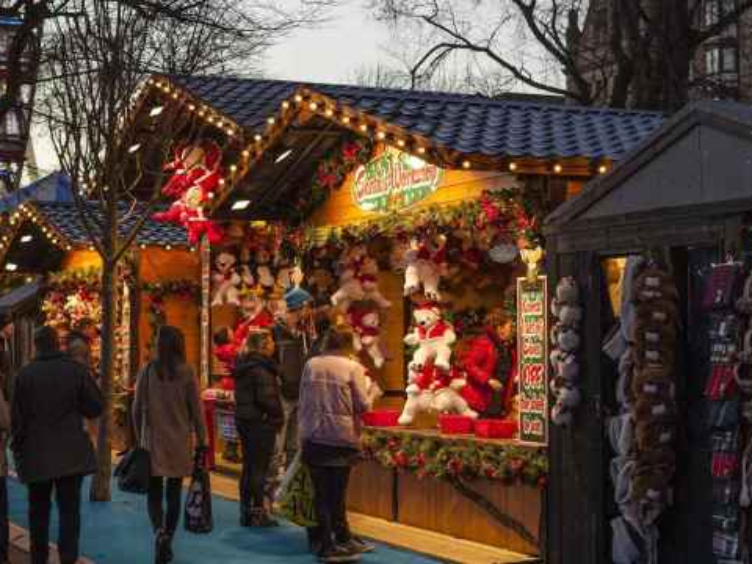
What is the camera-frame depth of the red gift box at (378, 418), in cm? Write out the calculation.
Edge pixels: (362, 417), (399, 417)
Physical size across the view ~ 34.1 cm
Size in the image = 399 - 362 = 37 px
Focal length ~ 1420 px
Distance = focal length * physical size / size in the image = 1420 * 34.1 / 37 = 1308.7 cm
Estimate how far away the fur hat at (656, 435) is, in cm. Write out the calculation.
Edge pixels: (633, 439), (674, 434)
Physical size across the view ~ 23.4 cm
Size in the image = sqrt((674 - 633)**2 + (439 - 434)**2) = 41 px
Distance = focal length * physical size / size in the image = 1420 * 23.4 / 41 = 810.4 cm
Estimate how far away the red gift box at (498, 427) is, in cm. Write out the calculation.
Edge pixels: (474, 428), (517, 430)
Physical size across the view ~ 33.8 cm
Size in the image = sqrt((517 - 474)**2 + (430 - 428)**2) = 43 px
Distance = focal length * physical size / size in the image = 1420 * 33.8 / 43 = 1116.2 cm
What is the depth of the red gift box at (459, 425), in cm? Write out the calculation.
Edge pixels: (437, 423), (474, 426)
Physical size across the view ~ 30.5 cm
Size in the image = sqrt((474 - 437)**2 + (426 - 423)**2) = 37 px
Distance = focal length * physical size / size in the image = 1420 * 30.5 / 37 = 1170.5 cm
